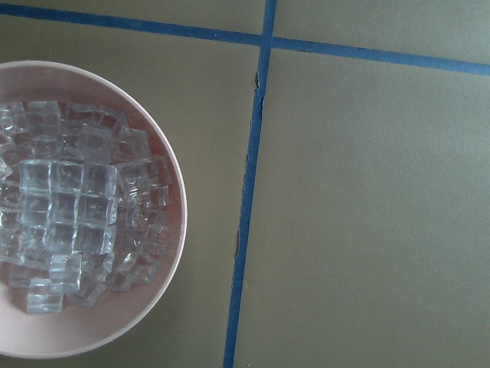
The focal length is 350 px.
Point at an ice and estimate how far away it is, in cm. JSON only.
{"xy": [44, 299], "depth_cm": 28.2}
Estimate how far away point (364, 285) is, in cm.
34.4
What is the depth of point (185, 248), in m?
0.34
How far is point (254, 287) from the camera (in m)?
0.34
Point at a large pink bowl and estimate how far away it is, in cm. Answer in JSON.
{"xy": [79, 330], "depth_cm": 26.8}
